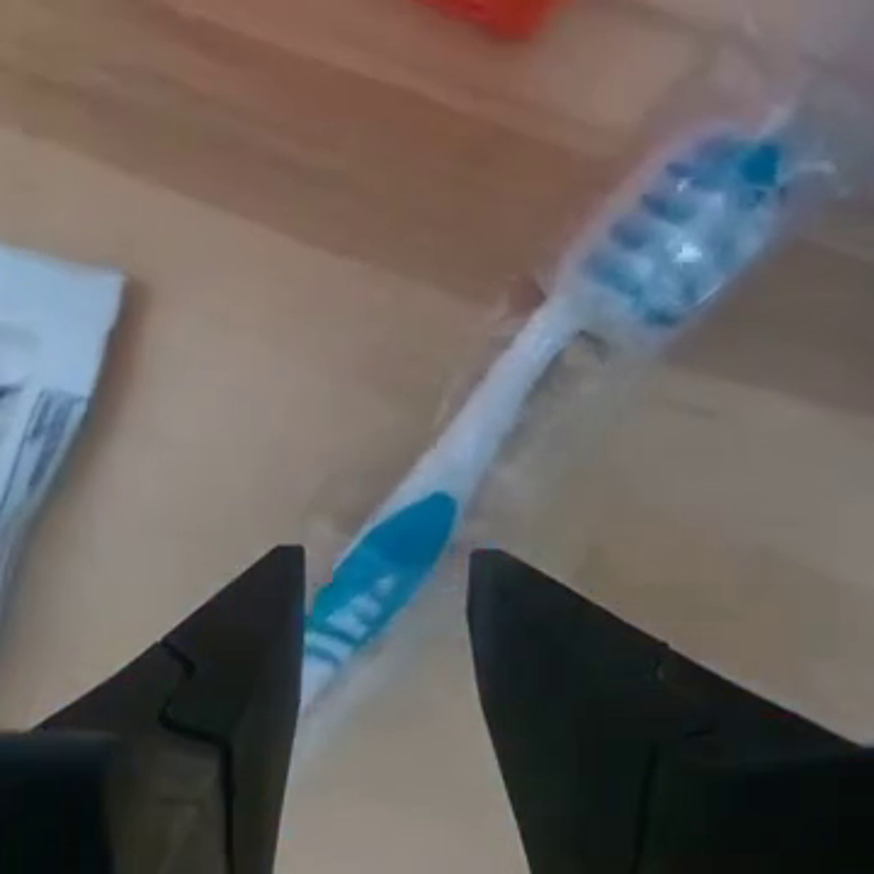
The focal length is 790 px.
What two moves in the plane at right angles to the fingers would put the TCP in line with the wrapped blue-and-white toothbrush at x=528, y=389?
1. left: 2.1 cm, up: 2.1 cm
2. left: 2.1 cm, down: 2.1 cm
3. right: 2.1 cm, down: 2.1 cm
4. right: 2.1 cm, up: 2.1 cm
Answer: 4
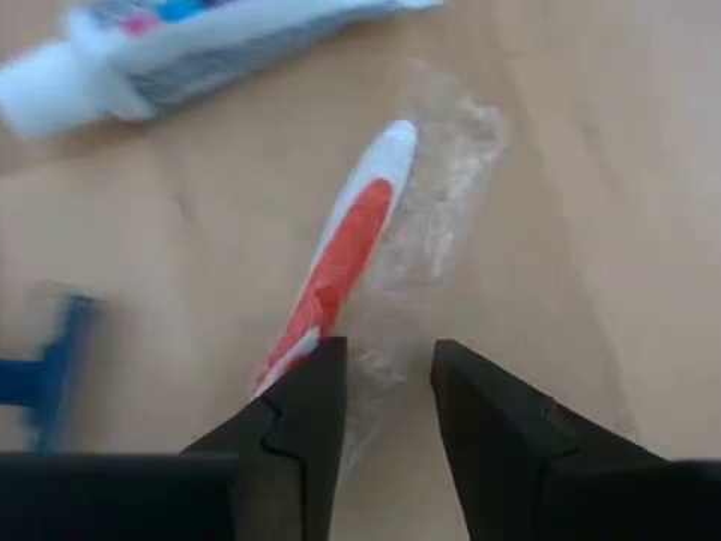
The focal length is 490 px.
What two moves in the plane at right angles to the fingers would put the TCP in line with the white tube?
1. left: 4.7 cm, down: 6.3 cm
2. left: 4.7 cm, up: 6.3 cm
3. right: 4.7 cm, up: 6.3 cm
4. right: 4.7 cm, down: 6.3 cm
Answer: 2
